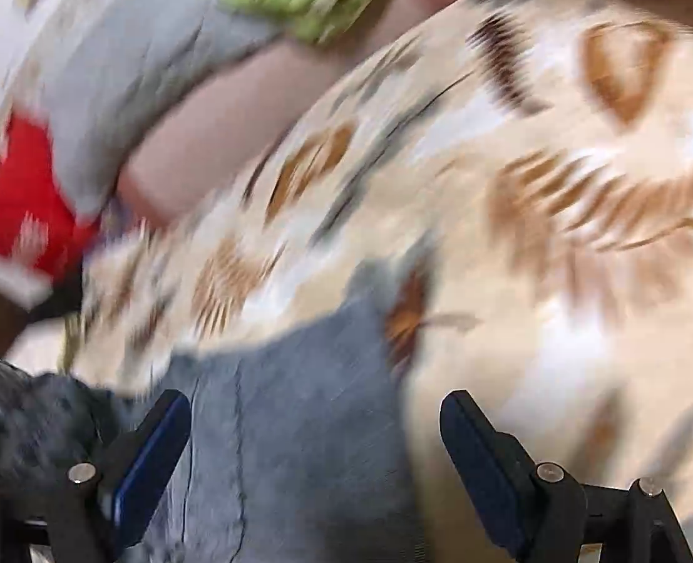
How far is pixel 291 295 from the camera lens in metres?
0.320

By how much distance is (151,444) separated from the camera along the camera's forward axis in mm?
78

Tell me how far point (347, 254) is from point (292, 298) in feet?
0.192

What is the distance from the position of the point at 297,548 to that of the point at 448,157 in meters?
0.262

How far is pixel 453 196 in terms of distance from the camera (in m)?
0.237

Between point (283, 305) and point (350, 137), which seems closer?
point (283, 305)

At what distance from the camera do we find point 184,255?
540 millimetres

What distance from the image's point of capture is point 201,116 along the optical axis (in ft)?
1.961

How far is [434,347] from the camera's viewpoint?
217mm

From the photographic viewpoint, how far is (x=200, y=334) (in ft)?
1.265

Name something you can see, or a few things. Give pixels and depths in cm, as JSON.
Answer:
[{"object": "pants", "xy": [293, 473], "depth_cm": 20.7}]

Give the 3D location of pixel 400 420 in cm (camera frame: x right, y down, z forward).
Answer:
(3.0, 7.3, 19.4)

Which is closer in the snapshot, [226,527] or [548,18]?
[226,527]

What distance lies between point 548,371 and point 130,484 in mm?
176

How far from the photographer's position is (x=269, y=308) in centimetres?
33.1

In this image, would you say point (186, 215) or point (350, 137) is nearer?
point (350, 137)

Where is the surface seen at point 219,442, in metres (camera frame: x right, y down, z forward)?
(-0.089, 0.115, 0.247)

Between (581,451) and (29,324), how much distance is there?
3.408 feet
